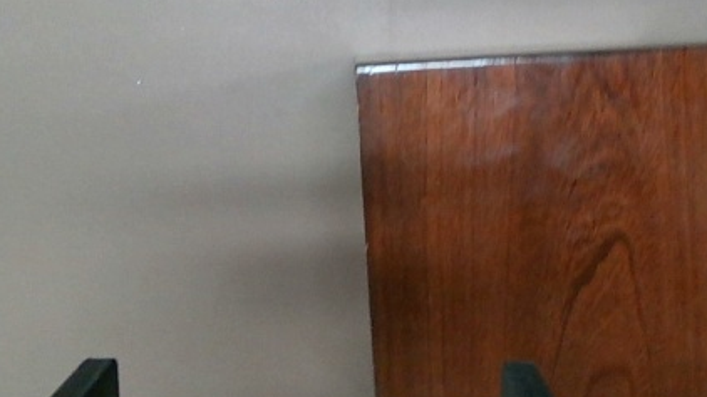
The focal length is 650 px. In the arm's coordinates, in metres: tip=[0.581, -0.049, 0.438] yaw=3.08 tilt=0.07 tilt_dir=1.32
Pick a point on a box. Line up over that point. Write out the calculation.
Box: pixel (565, 277)
Where the gripper would land: (347, 122)
Error right in the picture ≈ 0.140 m
Error up in the picture ≈ -0.070 m
Picture right, in the arm's axes = (cos(yaw), sin(yaw)) = (cos(3.08), sin(3.08)) = (-0.998, 0.062)
Picture up, in the arm's axes = (-sin(yaw), cos(yaw)) = (-0.062, -0.998)
Move = error right × picture right + error up × picture up = 0.140 × (-0.998, 0.062) + (-0.070) × (-0.062, -0.998) = (-0.135, 0.079) m
Target = tip + move = (0.581, -0.049) + (-0.135, 0.079) = (0.446, 0.030) m
Length of the move = √((-0.135)² + 0.079²) = 0.156 m
Lined up before moving (within 0.02 m)? 0.156 ≥ 0.02, so no
